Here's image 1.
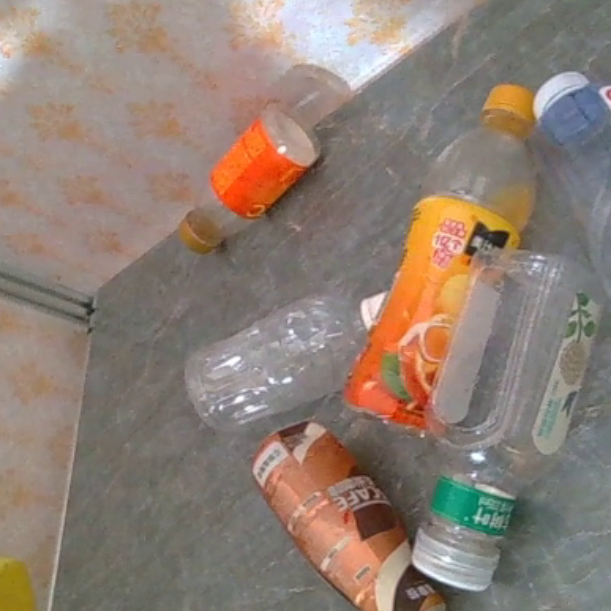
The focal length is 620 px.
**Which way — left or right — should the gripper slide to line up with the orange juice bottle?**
right

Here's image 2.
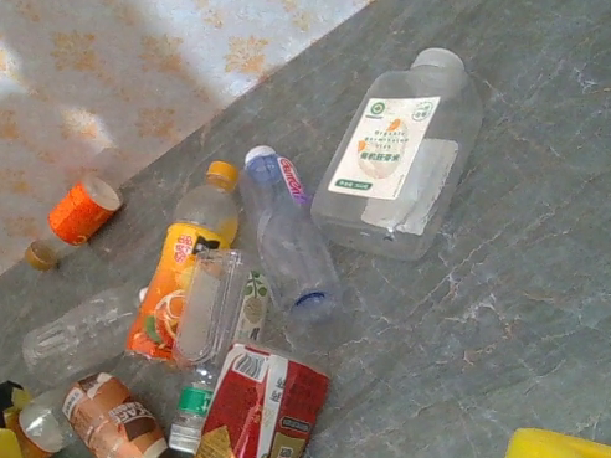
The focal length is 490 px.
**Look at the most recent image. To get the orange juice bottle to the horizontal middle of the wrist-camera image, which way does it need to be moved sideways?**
right

